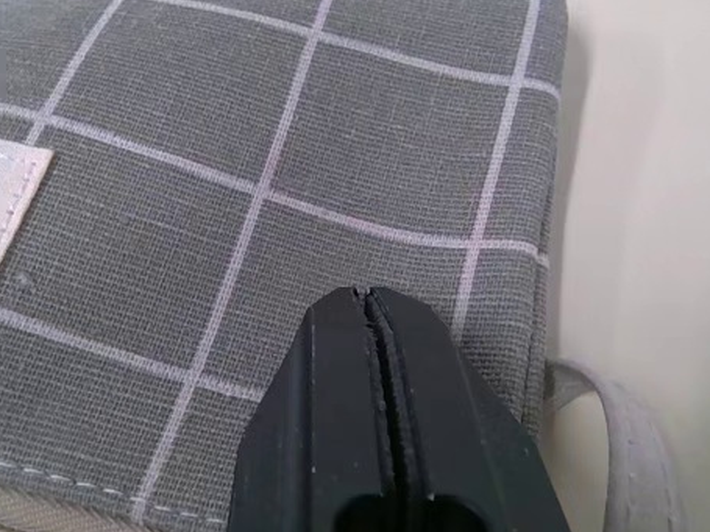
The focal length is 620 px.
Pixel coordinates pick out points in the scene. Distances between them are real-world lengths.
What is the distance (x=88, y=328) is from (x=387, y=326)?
0.048 meters

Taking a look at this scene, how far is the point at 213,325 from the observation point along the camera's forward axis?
97mm

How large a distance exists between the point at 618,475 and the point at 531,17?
0.289 feet

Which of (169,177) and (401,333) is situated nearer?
(401,333)

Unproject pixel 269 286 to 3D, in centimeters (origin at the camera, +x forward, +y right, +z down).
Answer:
(10.2, -1.4, 0.3)

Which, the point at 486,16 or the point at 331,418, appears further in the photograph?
the point at 486,16

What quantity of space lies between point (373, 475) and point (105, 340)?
53mm

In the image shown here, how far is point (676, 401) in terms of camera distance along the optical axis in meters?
0.108

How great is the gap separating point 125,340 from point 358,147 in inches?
2.10

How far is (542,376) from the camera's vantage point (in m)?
0.099

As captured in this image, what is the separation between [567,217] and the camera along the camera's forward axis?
0.131 meters

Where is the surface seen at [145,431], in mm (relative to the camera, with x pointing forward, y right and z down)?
(88, -31, 24)

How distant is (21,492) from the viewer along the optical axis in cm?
8.4

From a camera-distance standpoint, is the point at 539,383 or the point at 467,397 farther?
the point at 539,383

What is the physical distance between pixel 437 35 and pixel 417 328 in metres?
0.073

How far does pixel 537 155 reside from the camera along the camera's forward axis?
114 millimetres

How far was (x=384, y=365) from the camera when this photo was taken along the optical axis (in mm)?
73

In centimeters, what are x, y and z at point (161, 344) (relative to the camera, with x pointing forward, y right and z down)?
(9.3, -3.0, 1.2)

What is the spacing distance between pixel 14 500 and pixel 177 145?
2.49 inches

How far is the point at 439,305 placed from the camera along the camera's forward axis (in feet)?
0.331

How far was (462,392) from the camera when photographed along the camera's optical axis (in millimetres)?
68
